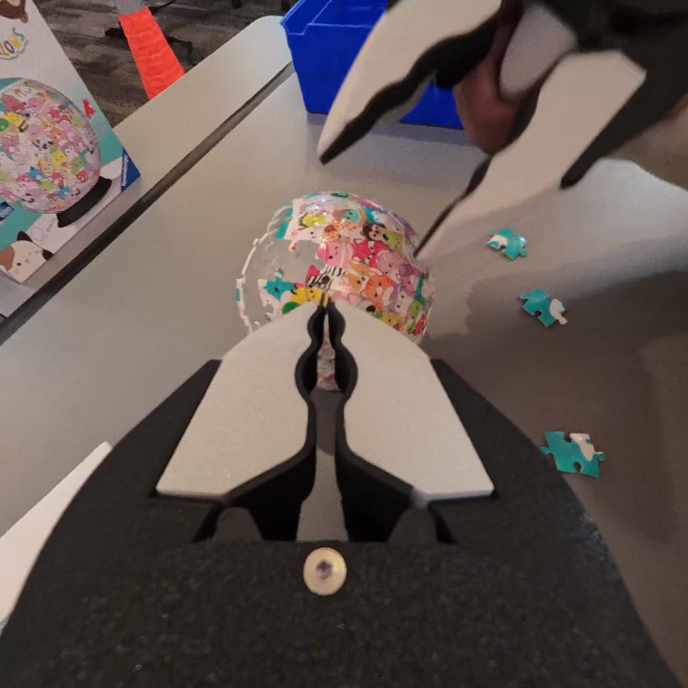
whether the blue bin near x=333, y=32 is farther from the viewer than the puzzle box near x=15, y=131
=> Yes
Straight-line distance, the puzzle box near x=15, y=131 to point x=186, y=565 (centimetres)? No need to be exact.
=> 44cm
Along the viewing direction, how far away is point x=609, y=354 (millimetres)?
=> 278mm
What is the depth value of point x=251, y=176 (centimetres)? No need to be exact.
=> 41cm
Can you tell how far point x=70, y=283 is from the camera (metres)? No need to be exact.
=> 0.35m
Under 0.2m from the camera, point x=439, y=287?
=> No
